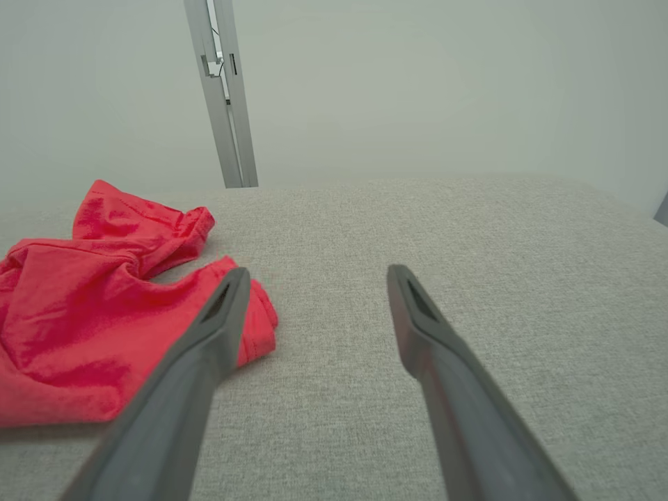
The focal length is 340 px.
Pixel (x=159, y=81) from the garment seen at (x=48, y=312), distance? Answer: 58.2cm
I want to know how far pixel (x=61, y=133) is from the camera. Answer: 65.7cm
Which of the garment seen at (x=48, y=312) and pixel (x=149, y=166) is the camera farther from? Answer: Pixel (x=149, y=166)
how far pixel (x=407, y=142) from pixel (x=61, y=133) Answer: 71.7cm
Give me the range from the camera to pixel (x=133, y=412). Answer: 5.9cm
Please compare pixel (x=387, y=433) and pixel (x=159, y=81) and say which is nearer to the camera. Answer: Pixel (x=387, y=433)
depth of pixel (x=321, y=97) Answer: 65.7cm
